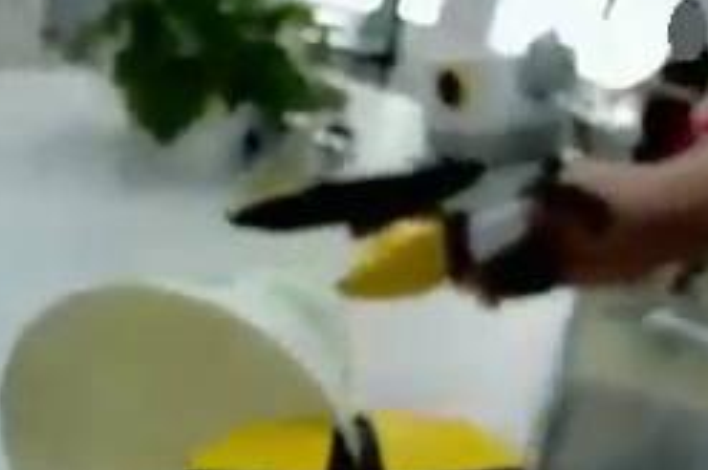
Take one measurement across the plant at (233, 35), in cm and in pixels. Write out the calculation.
Real size ≈ 29.5 cm
Opposite edges: (114, 74), (311, 11)
Size in the image = √((311 − 114)² + (74 − 11)²) = 207 px
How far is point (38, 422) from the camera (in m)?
0.102
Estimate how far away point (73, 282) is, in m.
0.537
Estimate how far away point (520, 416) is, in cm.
49.9
